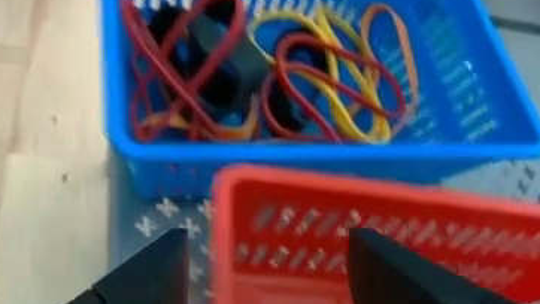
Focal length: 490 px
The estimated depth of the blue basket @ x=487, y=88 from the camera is 0.20 m.
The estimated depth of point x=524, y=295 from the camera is 0.19 m.
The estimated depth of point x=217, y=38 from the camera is 0.17 m.
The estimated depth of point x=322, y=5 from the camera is 0.23 m.
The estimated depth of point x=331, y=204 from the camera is 0.14 m.
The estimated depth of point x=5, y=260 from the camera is 0.27 m.
